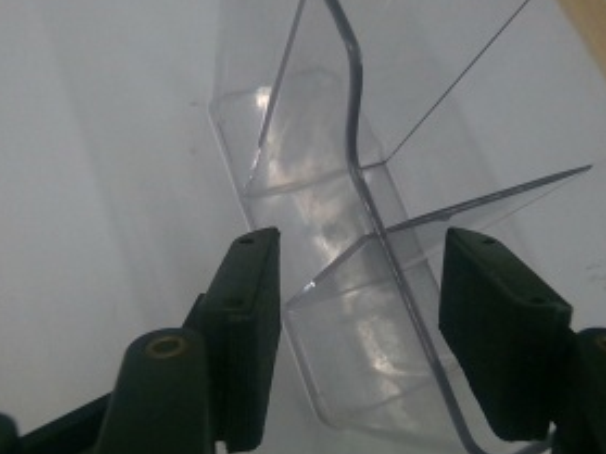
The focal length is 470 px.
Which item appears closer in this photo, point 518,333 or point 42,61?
point 518,333

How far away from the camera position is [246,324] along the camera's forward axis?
0.068 metres

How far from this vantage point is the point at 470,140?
0.670 feet

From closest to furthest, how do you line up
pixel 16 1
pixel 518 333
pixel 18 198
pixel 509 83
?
pixel 518 333 → pixel 18 198 → pixel 16 1 → pixel 509 83

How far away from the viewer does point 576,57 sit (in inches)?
9.41

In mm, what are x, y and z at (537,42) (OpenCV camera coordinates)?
(118, -93, 235)

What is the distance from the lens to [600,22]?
276mm

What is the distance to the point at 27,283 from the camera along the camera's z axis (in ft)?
0.469

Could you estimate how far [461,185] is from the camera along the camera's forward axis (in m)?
0.195

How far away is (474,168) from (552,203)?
0.129 feet

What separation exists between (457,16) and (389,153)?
8.9cm

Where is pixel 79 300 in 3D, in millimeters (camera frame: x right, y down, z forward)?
(-69, 23, 145)

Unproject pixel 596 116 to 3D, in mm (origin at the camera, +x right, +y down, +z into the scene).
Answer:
(144, -54, 228)

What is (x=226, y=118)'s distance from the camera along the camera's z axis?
0.585 feet

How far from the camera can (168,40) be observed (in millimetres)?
183

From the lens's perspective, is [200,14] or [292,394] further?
[200,14]

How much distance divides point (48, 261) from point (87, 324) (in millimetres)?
23

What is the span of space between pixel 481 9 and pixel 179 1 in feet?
0.477

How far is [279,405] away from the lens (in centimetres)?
14.9

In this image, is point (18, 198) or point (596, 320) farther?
point (596, 320)

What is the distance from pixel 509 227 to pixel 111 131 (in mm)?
158

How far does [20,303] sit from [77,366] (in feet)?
0.084

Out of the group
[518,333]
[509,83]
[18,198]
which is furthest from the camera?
[509,83]
